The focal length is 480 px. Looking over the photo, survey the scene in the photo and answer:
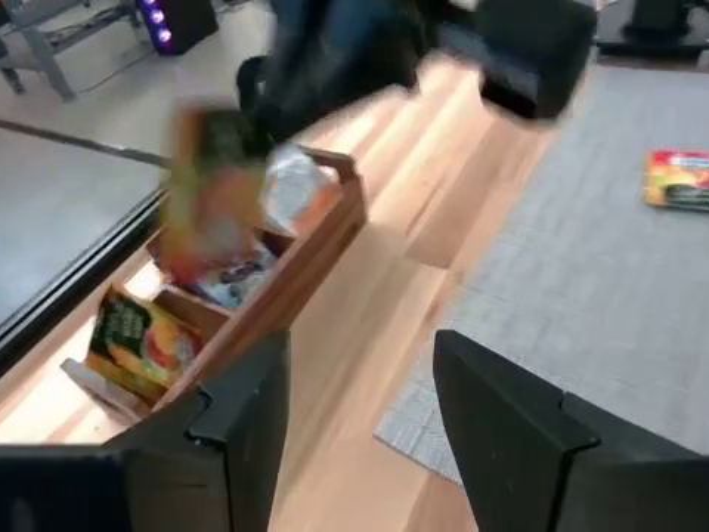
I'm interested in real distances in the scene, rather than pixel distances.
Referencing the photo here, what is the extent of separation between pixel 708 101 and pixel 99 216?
2.32 m

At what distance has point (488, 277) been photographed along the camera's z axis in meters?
0.36

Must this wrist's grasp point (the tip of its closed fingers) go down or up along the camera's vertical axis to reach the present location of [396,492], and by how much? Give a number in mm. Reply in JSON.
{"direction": "down", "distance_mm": 103}

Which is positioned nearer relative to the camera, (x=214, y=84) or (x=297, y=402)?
(x=297, y=402)

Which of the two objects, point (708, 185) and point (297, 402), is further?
point (708, 185)

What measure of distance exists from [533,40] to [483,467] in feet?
0.46

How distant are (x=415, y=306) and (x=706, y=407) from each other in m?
0.17

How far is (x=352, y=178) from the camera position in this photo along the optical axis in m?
0.39

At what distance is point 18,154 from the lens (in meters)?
2.81

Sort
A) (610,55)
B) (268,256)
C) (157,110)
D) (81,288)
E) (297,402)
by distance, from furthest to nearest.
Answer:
1. (157,110)
2. (610,55)
3. (81,288)
4. (268,256)
5. (297,402)

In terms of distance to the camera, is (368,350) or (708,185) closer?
(368,350)

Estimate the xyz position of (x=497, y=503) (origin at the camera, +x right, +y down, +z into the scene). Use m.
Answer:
(0.023, 0.039, 0.078)

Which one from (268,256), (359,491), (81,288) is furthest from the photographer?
(81,288)

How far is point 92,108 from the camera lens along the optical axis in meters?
3.11

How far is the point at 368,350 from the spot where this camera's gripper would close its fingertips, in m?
0.22

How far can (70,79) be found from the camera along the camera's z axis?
11.288 feet

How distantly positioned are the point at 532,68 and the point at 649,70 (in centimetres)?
47.2

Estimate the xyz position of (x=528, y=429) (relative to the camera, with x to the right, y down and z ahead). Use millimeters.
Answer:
(24, 23, 69)

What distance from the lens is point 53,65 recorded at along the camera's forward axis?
3.29m

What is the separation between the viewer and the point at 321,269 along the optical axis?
372 mm

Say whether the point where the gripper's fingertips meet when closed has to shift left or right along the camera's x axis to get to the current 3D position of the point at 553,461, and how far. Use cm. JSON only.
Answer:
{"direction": "right", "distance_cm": 2.2}

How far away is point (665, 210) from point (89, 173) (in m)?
2.74

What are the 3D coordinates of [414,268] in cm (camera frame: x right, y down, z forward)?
(4.6, 0.2, 37.4)

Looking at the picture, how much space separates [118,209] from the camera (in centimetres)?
222.1

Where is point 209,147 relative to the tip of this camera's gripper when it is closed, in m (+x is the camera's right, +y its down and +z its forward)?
(-0.064, -0.069, 0.085)

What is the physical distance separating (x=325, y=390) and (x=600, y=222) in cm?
24.7

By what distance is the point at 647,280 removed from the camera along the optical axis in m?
0.33
